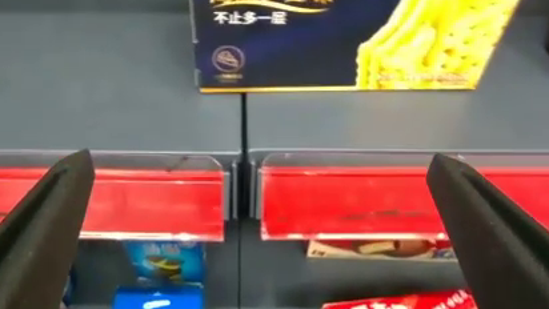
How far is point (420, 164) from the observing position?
233mm

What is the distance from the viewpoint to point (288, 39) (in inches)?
9.43

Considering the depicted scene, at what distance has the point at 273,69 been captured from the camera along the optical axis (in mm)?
253

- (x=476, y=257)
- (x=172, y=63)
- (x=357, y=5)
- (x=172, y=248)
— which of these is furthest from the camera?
(x=172, y=248)

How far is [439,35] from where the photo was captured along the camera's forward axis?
0.801 feet

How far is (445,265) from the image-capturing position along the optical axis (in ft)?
2.232

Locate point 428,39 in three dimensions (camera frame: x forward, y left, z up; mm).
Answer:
(246, -82, 61)

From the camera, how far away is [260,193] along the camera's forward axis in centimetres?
23.0

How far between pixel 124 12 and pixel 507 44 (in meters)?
0.266

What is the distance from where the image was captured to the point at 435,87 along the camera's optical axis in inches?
10.65

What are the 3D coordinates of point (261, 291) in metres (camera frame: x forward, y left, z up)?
(0.633, 0.020, -0.202)

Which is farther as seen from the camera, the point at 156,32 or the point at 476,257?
the point at 156,32

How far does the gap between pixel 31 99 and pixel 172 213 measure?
0.112 metres

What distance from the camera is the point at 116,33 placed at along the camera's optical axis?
0.975 ft

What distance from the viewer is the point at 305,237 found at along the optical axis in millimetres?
241

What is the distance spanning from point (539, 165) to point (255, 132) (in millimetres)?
148

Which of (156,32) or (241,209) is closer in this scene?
(241,209)

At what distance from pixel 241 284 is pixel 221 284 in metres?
0.030

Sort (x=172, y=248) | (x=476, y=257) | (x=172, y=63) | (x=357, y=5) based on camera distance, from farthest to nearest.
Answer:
(x=172, y=248) > (x=172, y=63) > (x=357, y=5) > (x=476, y=257)

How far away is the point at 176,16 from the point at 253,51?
102 mm

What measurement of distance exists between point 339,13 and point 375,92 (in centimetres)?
5.8

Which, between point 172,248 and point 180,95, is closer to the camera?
point 180,95

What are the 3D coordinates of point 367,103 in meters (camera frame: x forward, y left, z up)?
(0.262, -0.053, 0.029)
